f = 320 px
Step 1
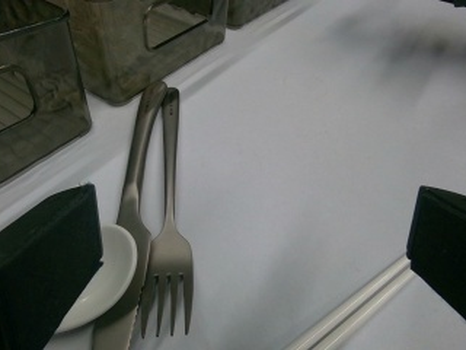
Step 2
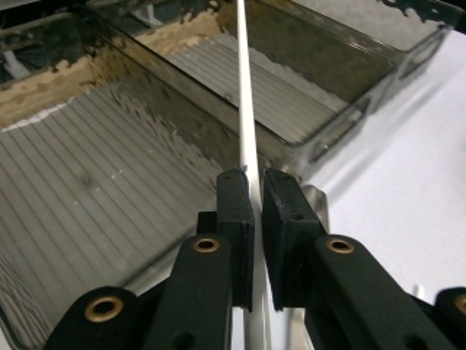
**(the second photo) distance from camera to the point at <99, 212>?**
248 mm.

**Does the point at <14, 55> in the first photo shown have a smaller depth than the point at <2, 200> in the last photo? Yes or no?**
Yes.

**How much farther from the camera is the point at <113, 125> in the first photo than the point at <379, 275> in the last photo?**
162 mm.

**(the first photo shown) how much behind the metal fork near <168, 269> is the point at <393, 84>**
147 mm.

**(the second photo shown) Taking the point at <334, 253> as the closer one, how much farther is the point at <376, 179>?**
228 mm.

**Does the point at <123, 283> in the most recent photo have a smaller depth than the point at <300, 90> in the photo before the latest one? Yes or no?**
Yes.

